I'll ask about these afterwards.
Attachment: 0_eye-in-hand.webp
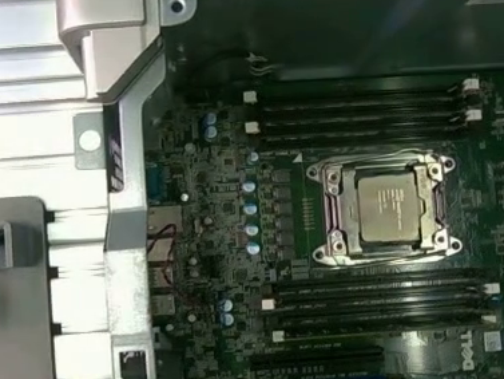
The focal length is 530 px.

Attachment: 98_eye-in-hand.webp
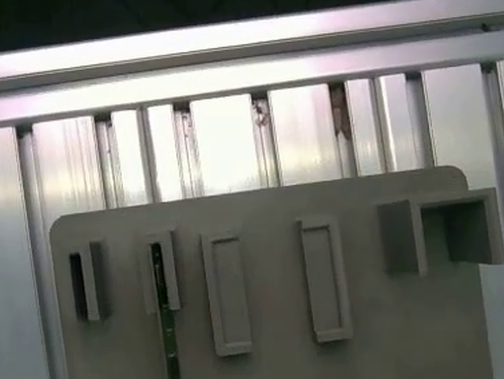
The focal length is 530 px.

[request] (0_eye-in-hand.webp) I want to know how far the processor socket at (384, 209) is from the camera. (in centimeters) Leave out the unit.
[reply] 36.2
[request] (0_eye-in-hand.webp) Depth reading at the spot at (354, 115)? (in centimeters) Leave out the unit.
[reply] 37.2
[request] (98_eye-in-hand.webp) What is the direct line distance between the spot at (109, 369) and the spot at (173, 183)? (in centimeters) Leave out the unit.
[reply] 9.7
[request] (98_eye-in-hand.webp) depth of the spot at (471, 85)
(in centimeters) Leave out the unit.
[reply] 28.5
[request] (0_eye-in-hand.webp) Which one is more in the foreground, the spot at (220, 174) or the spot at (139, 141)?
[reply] spot at (139, 141)
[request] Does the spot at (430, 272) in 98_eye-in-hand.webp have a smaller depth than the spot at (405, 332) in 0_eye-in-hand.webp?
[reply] Yes.
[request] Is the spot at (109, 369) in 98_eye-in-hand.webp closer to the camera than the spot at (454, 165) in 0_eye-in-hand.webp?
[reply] Yes.
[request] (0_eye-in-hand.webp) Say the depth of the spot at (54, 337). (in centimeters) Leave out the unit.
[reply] 35.3
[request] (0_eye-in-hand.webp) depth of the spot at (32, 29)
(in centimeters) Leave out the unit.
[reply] 37.8
